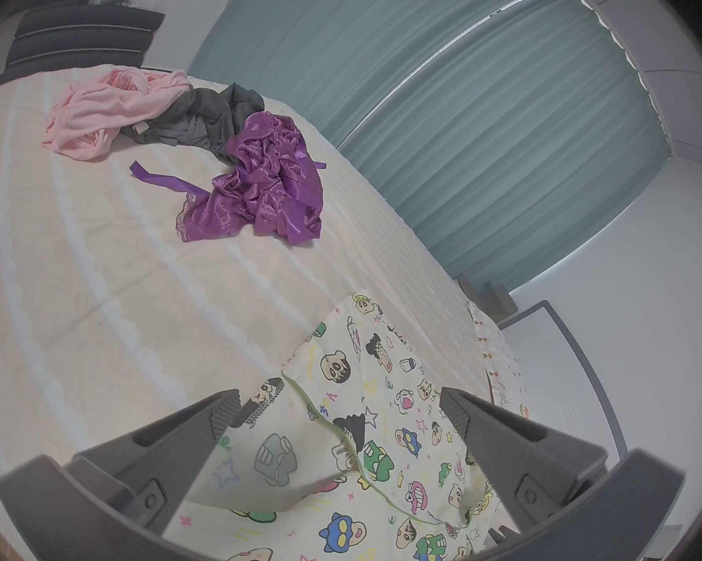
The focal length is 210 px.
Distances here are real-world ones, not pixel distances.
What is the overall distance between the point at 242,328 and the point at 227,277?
0.203 ft

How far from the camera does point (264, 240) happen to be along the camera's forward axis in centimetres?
28.9

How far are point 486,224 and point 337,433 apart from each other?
1556 millimetres

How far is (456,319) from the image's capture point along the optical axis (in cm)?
79.9

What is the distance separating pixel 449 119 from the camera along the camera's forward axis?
1045 millimetres

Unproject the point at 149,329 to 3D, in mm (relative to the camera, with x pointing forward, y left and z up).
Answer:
(128, 163, -39)

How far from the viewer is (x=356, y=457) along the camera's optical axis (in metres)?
0.177

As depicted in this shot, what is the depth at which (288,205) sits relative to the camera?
29.7cm

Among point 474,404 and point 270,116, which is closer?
point 474,404

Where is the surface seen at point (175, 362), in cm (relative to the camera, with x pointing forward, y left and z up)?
(13.1, 14.0, -6.5)

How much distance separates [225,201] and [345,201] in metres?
0.426

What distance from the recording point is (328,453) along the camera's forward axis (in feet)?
0.566

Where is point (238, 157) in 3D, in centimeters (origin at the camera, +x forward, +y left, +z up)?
(25.7, 15.7, 17.8)

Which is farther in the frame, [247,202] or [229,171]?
[229,171]

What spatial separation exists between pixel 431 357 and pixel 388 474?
29.7 cm

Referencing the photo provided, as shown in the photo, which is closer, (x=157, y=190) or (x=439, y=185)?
(x=157, y=190)

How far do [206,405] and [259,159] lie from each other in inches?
12.83

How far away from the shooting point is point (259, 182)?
0.266 m

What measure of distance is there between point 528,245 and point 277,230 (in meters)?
1.721

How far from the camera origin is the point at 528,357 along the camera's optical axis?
3.150ft

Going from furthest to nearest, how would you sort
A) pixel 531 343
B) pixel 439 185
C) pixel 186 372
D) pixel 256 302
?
pixel 439 185 > pixel 531 343 > pixel 256 302 > pixel 186 372

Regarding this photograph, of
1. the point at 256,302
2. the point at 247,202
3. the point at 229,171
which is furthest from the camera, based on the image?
the point at 229,171

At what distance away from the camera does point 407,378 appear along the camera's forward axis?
336 millimetres
